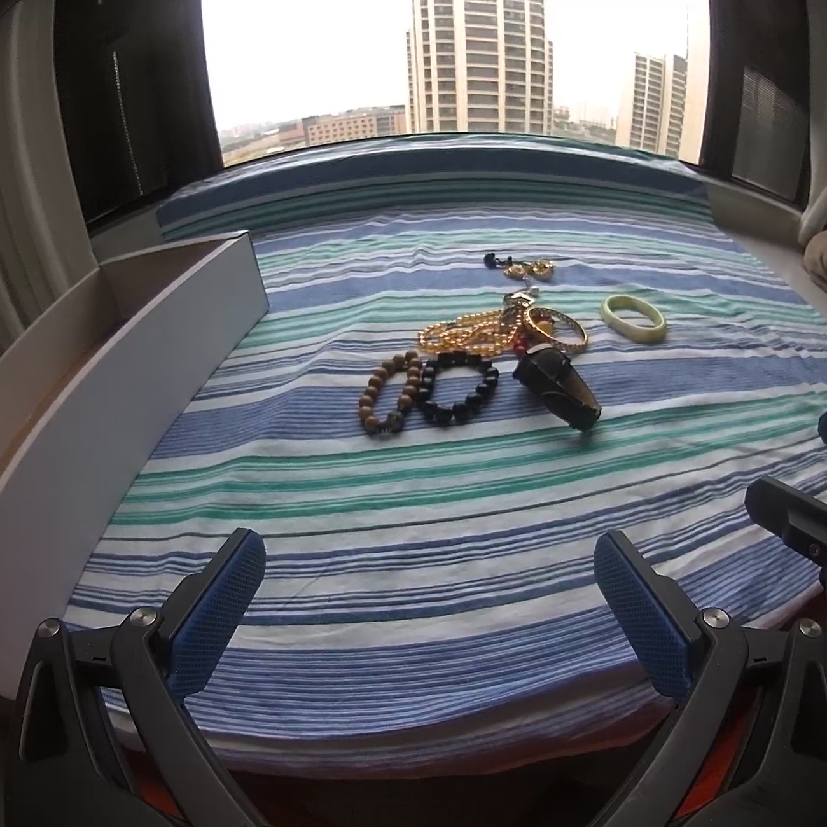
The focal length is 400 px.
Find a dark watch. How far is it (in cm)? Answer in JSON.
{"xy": [545, 369], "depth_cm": 28.9}
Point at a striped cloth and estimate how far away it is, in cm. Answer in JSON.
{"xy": [429, 621], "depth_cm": 19.6}
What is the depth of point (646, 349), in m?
0.35
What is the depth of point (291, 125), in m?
0.65
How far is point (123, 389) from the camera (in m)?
0.24
